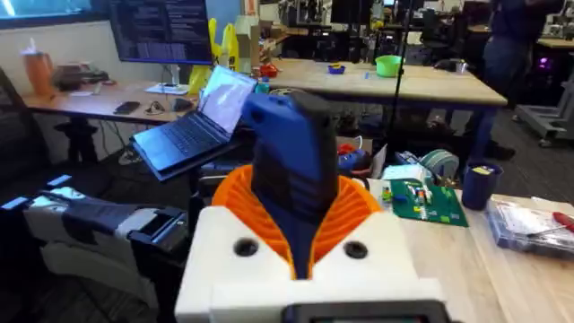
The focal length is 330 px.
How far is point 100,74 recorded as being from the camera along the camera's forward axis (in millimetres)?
2103

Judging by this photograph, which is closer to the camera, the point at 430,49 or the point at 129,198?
the point at 129,198

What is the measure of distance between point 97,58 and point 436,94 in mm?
2421

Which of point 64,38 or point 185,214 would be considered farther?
point 64,38

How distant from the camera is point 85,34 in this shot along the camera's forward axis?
7.730 feet

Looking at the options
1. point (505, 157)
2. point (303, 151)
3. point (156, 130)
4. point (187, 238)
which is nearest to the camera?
point (303, 151)

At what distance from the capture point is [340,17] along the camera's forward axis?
505.2cm

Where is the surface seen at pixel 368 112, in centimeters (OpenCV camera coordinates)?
(75.2, -43.2, 319.8)

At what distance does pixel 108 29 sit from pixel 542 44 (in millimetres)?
4544

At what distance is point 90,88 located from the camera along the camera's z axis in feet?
6.502

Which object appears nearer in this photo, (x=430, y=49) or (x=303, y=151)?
(x=303, y=151)

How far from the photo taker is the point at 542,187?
2.492 meters

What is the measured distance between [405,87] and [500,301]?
1845 millimetres

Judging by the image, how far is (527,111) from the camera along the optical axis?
3580 millimetres

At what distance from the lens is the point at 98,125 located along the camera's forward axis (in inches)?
102.34

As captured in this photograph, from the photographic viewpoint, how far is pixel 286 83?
86.76 inches

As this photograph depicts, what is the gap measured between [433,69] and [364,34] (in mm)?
2829

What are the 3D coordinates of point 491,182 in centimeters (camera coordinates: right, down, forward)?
(45.4, 5.8, 74.3)

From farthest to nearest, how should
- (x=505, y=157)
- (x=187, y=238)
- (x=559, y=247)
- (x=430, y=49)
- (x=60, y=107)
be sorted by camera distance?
(x=430, y=49) > (x=505, y=157) > (x=60, y=107) > (x=559, y=247) > (x=187, y=238)

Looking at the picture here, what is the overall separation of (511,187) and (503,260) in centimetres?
225.2

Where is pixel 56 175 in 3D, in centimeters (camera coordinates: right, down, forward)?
(-121.1, 9.6, 169.5)

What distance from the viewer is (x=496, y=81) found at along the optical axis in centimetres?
261.8

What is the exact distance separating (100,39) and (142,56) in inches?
34.15
